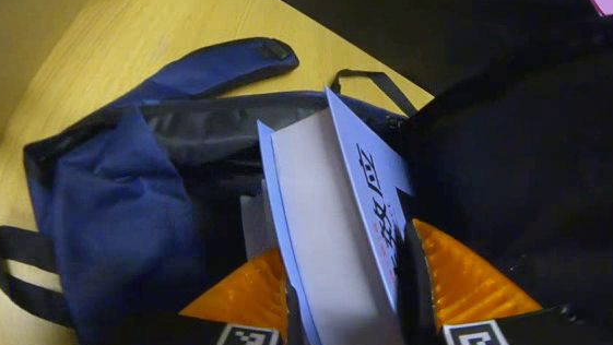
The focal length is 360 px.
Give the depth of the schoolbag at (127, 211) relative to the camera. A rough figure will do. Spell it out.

Eighteen centimetres.

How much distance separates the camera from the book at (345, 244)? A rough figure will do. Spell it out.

Eleven centimetres.

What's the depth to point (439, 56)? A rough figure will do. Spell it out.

Fifty-one centimetres.

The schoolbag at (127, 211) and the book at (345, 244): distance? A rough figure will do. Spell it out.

Fourteen centimetres.

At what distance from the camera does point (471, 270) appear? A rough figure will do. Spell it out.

Eleven centimetres.

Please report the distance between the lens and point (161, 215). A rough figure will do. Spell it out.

Twenty centimetres.

